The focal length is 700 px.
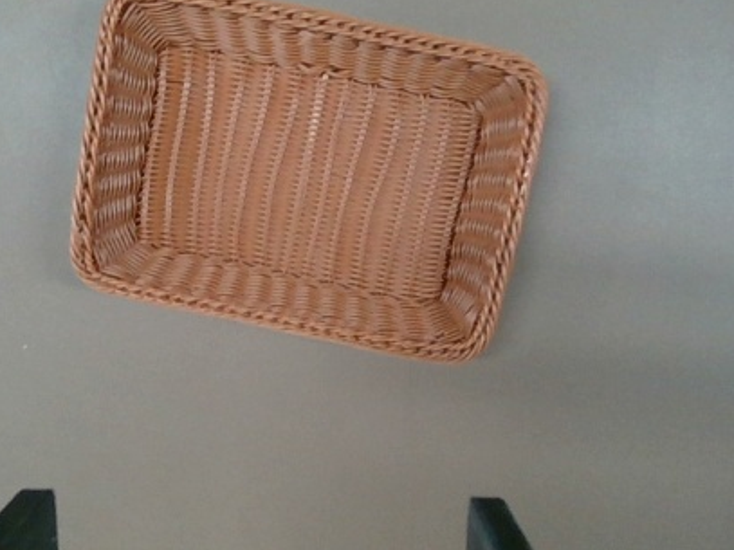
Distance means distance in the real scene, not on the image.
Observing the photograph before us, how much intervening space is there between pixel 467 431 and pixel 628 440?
0.146 meters

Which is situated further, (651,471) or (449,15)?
(651,471)

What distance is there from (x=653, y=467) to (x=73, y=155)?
1.939 feet

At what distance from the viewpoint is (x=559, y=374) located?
0.641 meters

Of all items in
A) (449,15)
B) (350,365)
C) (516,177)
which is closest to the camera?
(516,177)

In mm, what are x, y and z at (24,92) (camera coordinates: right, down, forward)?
(-295, -157, 575)

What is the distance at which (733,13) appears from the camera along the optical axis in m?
0.600

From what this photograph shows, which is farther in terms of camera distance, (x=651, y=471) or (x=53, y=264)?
(x=651, y=471)

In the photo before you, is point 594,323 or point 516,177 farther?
point 594,323

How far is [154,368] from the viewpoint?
0.620 meters

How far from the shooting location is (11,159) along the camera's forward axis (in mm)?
583

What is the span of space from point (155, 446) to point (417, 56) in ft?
1.347

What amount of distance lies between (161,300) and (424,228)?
230 mm

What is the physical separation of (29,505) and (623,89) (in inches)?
22.97

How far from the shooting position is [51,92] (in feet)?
1.893

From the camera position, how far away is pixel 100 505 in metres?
0.637

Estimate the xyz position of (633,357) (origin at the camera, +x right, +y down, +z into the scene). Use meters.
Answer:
(0.236, 0.074, 0.642)

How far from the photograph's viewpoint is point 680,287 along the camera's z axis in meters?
0.634

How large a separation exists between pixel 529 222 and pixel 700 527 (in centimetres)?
33.0

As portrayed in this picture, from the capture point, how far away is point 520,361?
637mm

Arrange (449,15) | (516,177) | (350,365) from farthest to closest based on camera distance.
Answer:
(350,365)
(449,15)
(516,177)

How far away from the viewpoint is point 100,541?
642mm

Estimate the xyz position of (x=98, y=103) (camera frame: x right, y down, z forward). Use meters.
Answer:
(-0.207, -0.132, 0.522)
